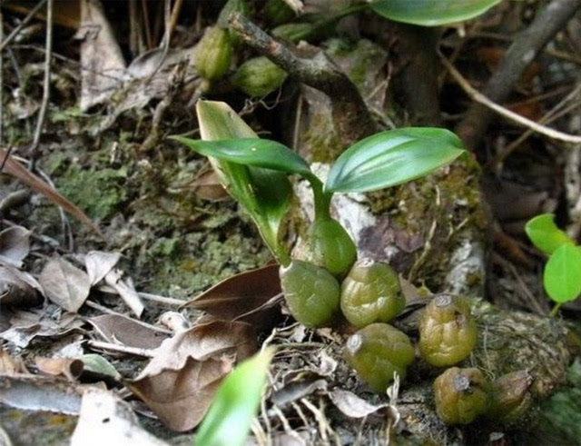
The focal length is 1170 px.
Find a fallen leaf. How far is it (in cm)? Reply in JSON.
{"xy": [192, 371], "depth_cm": 42.8}
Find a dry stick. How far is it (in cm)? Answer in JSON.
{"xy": [314, 77], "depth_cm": 52.2}
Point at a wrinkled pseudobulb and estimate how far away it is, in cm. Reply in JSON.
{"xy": [447, 331], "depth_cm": 43.4}
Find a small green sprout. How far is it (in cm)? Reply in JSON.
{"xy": [273, 193], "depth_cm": 46.4}
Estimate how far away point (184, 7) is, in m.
0.641
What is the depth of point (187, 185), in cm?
57.3
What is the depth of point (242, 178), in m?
0.459
